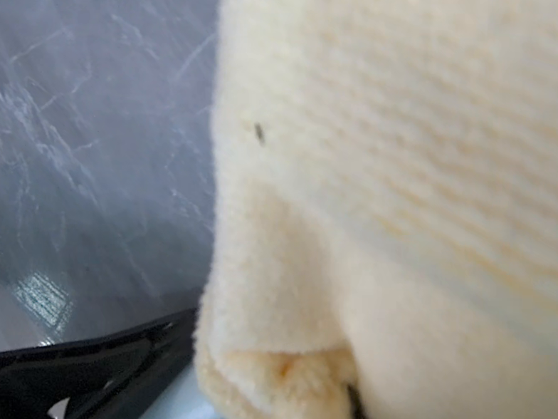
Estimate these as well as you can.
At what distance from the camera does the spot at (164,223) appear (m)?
Approx. 0.147 m.
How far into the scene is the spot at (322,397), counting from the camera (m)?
Approx. 0.086 m.
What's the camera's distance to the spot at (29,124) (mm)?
Approx. 172 mm.
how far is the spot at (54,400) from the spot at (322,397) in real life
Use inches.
Approx. 3.6 in.
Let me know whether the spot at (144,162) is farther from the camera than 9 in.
No.
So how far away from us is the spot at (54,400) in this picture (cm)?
Approx. 14.5 cm.
